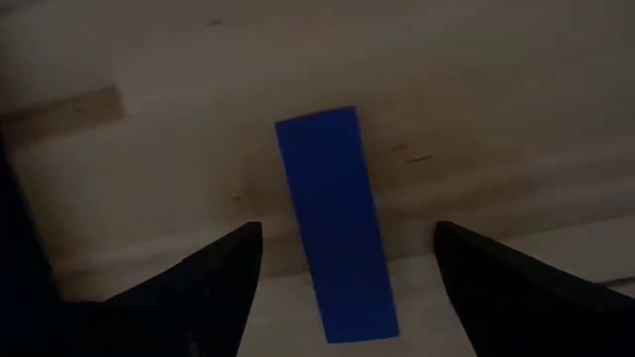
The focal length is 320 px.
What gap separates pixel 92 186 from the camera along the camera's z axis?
130mm

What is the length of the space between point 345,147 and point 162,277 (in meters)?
0.063

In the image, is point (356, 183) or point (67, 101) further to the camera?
point (67, 101)

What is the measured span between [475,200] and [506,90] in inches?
1.53

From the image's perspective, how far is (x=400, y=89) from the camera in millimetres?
111

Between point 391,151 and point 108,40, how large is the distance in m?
0.113

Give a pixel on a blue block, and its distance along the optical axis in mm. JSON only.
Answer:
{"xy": [335, 223], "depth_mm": 107}

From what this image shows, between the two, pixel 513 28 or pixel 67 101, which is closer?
pixel 513 28

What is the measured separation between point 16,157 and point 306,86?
4.87 inches

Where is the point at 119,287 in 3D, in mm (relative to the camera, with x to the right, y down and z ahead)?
(-86, 45, 136)

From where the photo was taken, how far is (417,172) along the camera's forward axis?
0.115 meters

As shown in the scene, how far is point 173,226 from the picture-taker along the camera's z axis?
5.07 inches

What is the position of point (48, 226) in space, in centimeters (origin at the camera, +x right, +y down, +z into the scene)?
(-11.5, 1.9, 13.5)

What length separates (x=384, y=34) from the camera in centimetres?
10.8

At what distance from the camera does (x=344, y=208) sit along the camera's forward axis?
0.106 m

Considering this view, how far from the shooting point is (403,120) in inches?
4.43

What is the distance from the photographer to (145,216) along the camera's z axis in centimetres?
13.0
